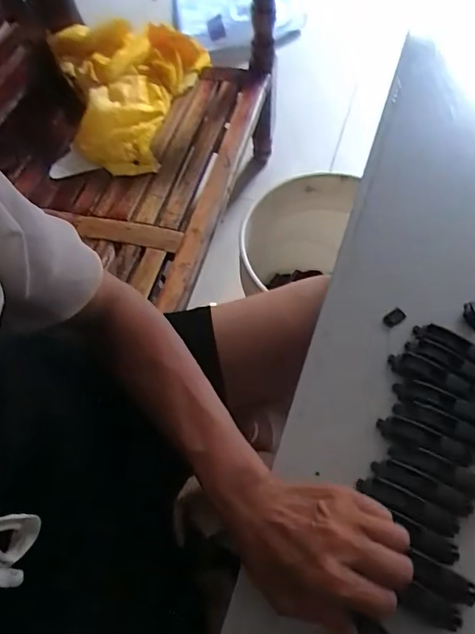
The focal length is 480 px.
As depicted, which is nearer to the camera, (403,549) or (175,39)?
(403,549)

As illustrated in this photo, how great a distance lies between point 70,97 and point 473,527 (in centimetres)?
110.8

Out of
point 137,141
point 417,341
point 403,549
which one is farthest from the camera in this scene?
point 137,141

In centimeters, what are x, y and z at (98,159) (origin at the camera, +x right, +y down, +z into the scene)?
(-28.6, -32.4, 98.5)

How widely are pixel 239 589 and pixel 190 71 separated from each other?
1.06 meters

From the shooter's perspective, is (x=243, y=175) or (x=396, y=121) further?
(x=243, y=175)

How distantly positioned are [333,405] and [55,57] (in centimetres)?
102.4

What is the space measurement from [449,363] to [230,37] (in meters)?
1.66

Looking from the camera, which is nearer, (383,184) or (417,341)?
(417,341)

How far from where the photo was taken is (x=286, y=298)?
0.52 meters

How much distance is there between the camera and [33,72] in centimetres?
100.2

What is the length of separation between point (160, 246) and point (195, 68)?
499mm

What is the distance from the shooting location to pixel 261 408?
0.60 meters

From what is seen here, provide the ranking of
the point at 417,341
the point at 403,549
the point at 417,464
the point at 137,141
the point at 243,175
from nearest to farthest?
the point at 403,549 < the point at 417,464 < the point at 417,341 < the point at 137,141 < the point at 243,175

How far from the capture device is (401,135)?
57.3 cm

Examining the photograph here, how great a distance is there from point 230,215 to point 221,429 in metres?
0.94

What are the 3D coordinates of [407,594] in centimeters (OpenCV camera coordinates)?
(12.1, 19.8, 34.0)

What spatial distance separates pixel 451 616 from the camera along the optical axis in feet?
1.10

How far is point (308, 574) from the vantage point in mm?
290

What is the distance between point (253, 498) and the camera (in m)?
0.34

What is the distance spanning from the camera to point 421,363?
427mm

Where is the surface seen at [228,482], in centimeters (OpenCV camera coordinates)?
(-0.7, 12.1, 34.9)

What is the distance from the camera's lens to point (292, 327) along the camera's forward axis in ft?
1.67
